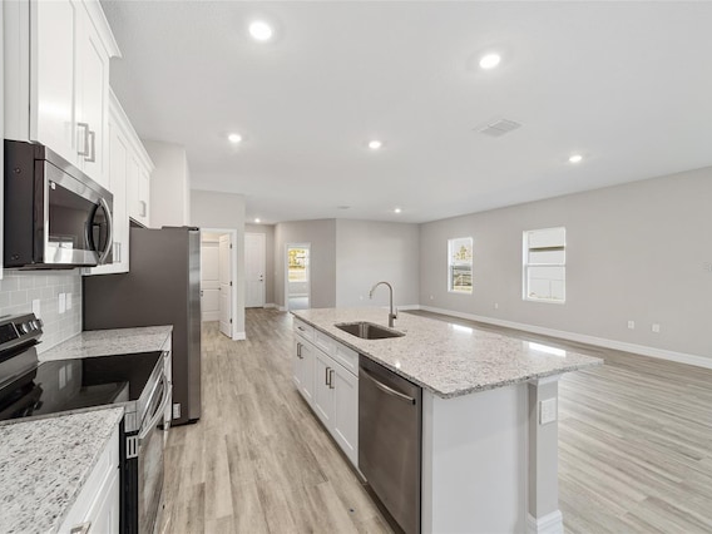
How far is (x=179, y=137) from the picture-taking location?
126 inches

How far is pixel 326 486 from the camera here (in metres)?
1.95

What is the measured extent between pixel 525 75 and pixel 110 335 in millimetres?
3474

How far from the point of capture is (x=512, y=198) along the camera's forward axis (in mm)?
6189

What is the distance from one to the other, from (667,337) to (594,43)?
4.80 m

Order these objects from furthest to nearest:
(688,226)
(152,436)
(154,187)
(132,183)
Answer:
(688,226) > (154,187) > (132,183) > (152,436)

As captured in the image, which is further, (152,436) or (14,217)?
(152,436)

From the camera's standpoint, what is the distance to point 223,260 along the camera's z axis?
609cm

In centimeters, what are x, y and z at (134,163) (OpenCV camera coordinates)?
(-181, -85, 248)

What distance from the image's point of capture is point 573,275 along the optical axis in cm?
583

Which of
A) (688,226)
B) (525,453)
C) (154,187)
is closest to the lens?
(525,453)

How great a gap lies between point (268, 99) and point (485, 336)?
2.49 metres

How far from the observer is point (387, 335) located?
255cm

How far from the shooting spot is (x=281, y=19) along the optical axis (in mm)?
1690

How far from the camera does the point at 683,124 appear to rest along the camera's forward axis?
9.95ft

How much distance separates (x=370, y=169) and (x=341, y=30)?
8.50 ft

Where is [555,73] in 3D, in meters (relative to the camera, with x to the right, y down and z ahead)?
(1.39, -1.35, 2.20)

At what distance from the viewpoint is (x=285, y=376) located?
3.85 meters

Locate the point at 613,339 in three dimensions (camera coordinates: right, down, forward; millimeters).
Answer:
(4262, 1195, 5268)

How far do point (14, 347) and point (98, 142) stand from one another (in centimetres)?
100

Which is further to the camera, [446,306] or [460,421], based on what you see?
[446,306]

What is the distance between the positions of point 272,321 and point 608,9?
716 cm

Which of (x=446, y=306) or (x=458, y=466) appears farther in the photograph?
(x=446, y=306)
